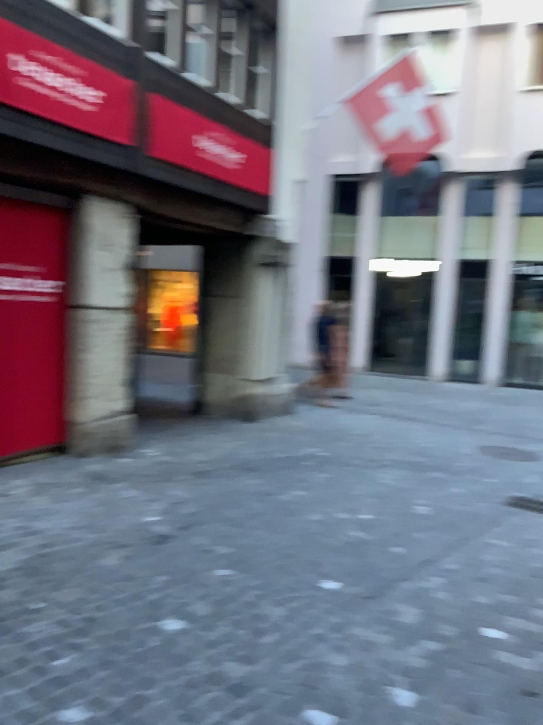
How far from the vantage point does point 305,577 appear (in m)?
3.28

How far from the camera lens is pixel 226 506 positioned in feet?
14.3

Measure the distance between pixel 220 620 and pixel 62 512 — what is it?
1645mm

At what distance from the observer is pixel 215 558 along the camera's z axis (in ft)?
11.2

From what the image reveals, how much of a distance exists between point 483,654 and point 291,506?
2.05 m

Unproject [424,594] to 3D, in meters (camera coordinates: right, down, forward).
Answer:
(0.81, 1.26, 3.20)

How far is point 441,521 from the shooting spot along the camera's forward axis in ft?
14.8

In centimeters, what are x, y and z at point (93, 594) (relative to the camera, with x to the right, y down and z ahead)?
(-83, 112, 284)

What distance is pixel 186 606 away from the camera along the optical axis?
2.81 m

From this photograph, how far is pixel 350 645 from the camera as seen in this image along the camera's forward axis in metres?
2.61

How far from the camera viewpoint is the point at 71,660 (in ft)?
7.58

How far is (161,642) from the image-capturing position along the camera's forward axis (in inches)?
97.8

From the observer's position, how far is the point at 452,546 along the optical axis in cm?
400

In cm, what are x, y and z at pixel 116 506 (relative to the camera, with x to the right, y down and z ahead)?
(-105, 103, 411)
